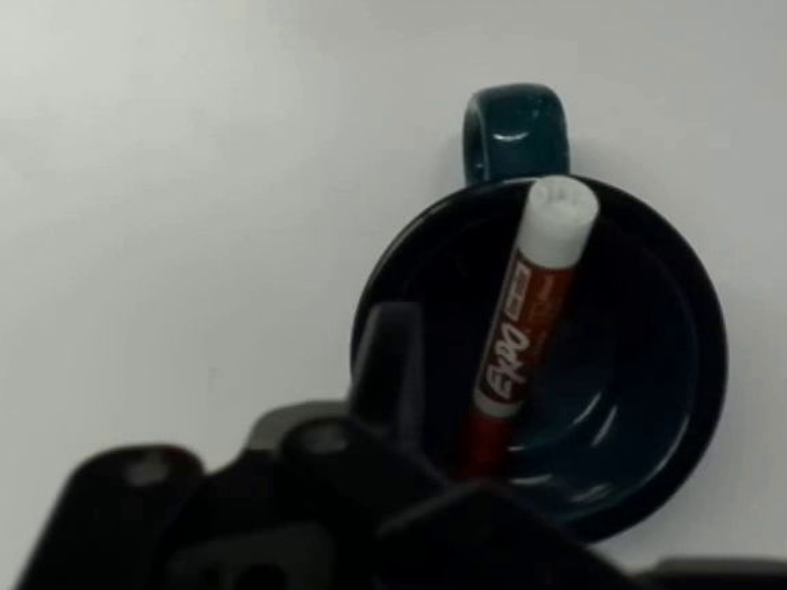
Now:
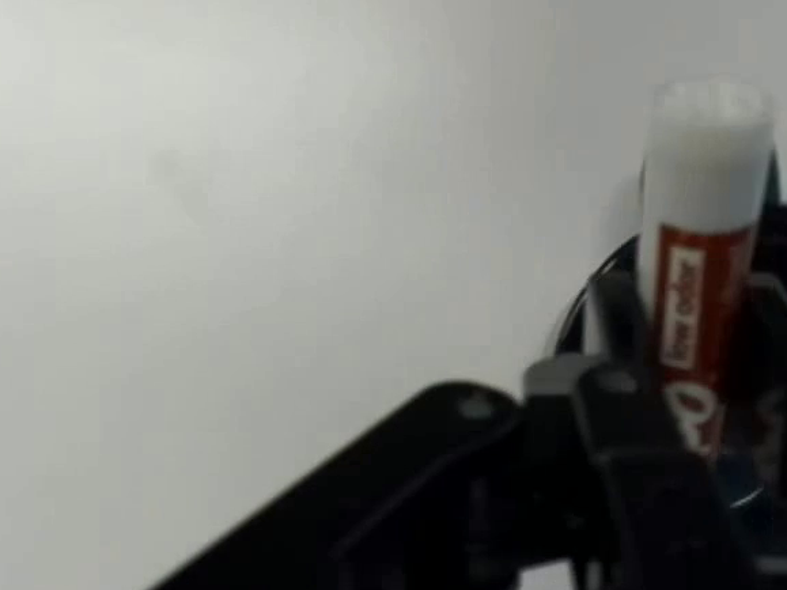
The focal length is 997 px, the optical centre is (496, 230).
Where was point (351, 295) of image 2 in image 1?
[187, 250]
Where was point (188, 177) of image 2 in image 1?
[20, 143]
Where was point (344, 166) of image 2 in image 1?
[174, 127]
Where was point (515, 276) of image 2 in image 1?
[343, 226]
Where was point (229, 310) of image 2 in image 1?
[68, 269]
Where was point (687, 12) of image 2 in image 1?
out of view
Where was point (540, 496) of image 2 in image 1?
on the gripper
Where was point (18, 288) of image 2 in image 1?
out of view
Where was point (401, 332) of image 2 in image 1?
[237, 283]
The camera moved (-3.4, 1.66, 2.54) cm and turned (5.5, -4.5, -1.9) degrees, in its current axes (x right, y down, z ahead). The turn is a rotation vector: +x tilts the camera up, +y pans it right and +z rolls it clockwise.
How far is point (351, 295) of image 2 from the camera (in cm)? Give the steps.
Same point in image 1: (187, 250)
Lens distortion: small
Without the rotation = (187, 250) rotated by (-5.5, 4.5, 1.9) degrees = (267, 336)
Disparity in x = 267 - 351 = -84 px
Pixels from centre = 267 - 496 = -229 px
Depth = (focal length * move right - pixels from centre * move ahead) / disparity = (997 * (-3.4) - (-229) * 2.54) / (-84) = (-3389.8 - (-581.66)) / (-84) = -2808.14 / (-84) = 33.4 cm
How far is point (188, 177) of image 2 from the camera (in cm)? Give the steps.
Same point in image 1: (20, 143)
Lens distortion: small
Without the rotation = (20, 143) rotated by (-5.5, 4.5, 1.9) degrees = (116, 226)
Disparity in x = 116 - 188 = -72 px
Pixels from centre = 116 - 496 = -380 px
Depth = (focal length * move right - pixels from centre * move ahead) / disparity = (997 * (-3.4) - (-380) * 2.54) / (-72) = (-3389.8 - (-965.2)) / (-72) = -2424.6 / (-72) = 33.7 cm
